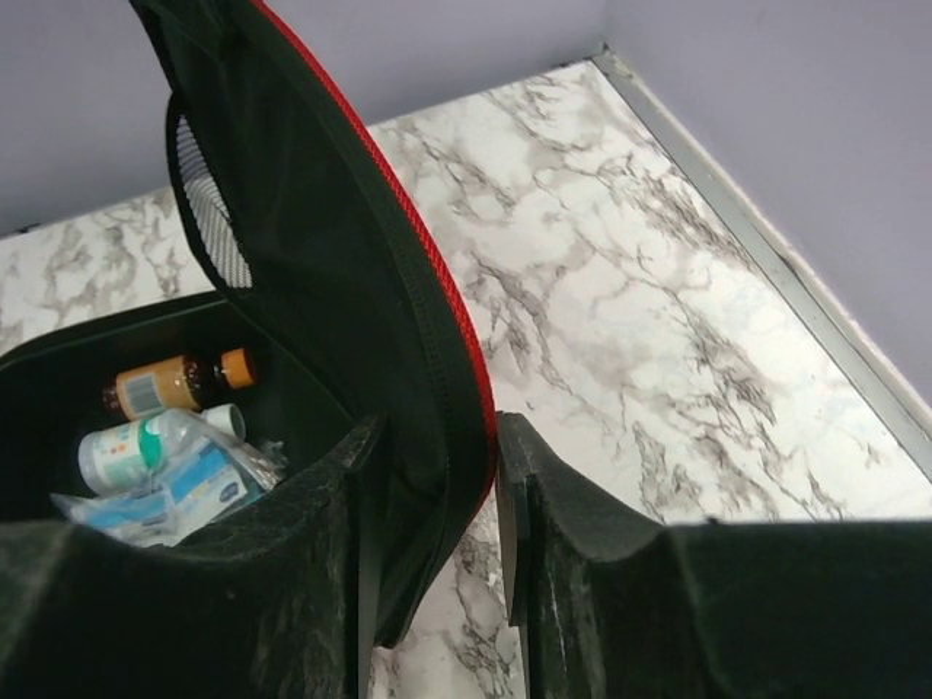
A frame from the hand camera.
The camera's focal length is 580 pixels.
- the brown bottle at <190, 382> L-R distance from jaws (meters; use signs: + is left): 0.191
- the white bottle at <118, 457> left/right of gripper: left
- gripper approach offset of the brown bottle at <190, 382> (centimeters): 16.7
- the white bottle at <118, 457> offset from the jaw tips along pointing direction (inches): 4.3
